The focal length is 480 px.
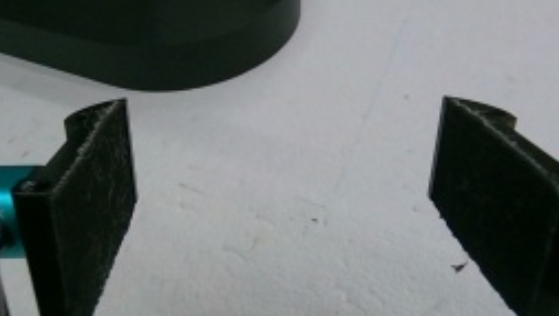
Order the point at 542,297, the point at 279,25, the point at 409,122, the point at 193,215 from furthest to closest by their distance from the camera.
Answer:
the point at 279,25 → the point at 409,122 → the point at 193,215 → the point at 542,297

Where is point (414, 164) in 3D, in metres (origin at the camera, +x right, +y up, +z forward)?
(0.059, -0.003, 0.217)

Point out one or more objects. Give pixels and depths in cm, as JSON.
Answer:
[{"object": "oval black tray", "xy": [111, 58], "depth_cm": 24.3}]

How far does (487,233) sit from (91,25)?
0.277 meters

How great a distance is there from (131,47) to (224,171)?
0.262 ft

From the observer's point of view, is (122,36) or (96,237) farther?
(122,36)

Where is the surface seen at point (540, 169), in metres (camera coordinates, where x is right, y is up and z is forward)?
(0.043, -0.002, 0.082)

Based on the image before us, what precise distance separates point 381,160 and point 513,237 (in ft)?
0.433

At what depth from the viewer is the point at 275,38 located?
0.868ft

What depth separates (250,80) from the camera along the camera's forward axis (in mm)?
259

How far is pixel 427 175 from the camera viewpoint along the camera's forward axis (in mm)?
213

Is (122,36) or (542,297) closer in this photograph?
(542,297)

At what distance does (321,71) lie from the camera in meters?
0.262

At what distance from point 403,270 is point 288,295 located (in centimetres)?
4.4

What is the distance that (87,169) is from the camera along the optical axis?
83 mm

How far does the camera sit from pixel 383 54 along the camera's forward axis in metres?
0.271

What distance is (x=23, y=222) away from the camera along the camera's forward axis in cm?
7.1

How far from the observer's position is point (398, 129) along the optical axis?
23.1 centimetres
